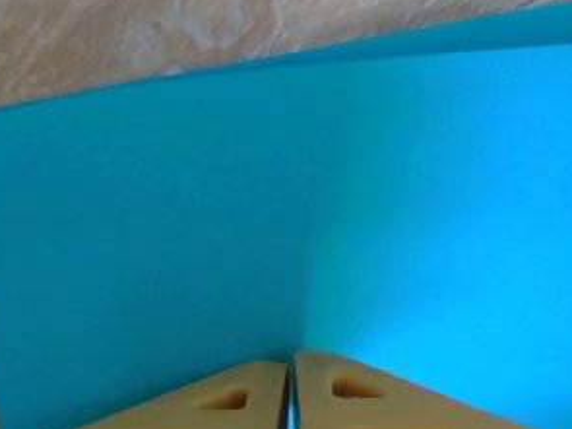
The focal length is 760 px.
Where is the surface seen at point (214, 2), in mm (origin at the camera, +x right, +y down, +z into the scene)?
(-6, -18, 64)

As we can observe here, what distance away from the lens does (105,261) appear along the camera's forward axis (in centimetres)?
7.3

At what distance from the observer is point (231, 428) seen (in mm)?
76

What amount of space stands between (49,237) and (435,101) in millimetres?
42

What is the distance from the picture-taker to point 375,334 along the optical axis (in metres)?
0.10

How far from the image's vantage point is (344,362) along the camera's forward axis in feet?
0.29

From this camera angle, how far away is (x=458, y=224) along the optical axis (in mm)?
94

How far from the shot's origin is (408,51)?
0.08 metres

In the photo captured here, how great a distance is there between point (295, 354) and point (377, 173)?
24 mm

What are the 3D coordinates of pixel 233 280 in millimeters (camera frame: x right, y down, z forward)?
(-6, 7, 82)

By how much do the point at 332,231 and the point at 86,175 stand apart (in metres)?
0.03

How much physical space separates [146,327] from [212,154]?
21 millimetres

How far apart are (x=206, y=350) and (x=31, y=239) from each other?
2.6 cm

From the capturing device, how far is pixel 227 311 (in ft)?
0.28

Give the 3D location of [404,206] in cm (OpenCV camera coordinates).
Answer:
(1.4, -0.1, 8.8)

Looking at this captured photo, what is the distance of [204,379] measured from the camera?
3.48 inches

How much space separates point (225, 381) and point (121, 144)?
0.03 meters

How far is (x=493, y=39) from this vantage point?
0.264 ft
